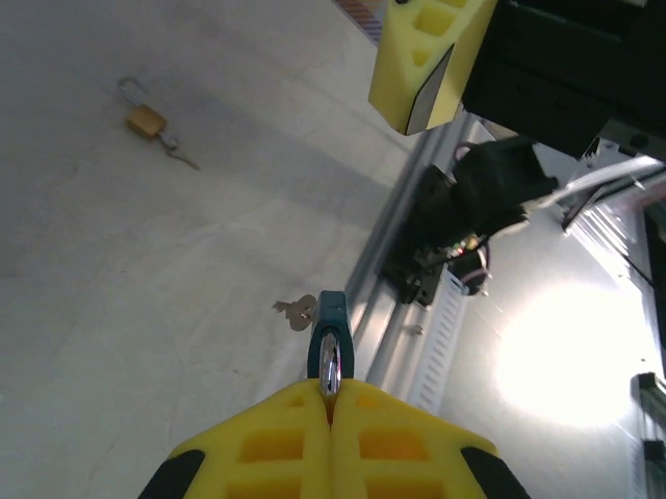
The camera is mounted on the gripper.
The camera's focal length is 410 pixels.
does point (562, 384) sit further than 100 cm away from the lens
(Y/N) N
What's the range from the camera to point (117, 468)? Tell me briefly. 25.0 cm from the camera.
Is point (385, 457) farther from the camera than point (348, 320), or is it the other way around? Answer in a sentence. Point (348, 320) is further.
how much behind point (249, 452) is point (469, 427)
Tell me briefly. 35.2 cm behind.
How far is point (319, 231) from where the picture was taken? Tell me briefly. Close to 40.8 cm.
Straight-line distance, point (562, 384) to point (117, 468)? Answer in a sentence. They're about 52.8 cm apart.
